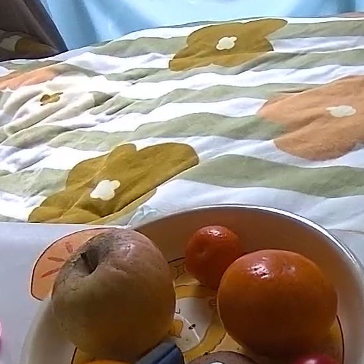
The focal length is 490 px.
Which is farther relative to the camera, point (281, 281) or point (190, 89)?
point (190, 89)

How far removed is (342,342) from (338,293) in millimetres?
30

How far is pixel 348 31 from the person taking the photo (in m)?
1.07

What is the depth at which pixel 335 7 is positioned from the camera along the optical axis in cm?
149.2

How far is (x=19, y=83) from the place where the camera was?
131.4 centimetres

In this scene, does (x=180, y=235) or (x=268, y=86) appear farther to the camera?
(x=268, y=86)

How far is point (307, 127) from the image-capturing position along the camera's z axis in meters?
0.80

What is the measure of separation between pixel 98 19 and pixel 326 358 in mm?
1738

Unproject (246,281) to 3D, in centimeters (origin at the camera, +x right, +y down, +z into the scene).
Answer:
(3.2, 5.0, 24.8)

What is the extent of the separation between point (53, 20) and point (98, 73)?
27.56 inches

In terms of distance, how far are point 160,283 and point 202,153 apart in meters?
0.57

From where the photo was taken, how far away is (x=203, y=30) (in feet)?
4.25

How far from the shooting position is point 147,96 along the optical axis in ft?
3.64

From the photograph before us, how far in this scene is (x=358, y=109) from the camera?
814 mm

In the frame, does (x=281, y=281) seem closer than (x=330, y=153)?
Yes

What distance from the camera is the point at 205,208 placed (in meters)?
0.33

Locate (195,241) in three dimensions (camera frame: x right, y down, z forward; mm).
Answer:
(9, 37, 311)
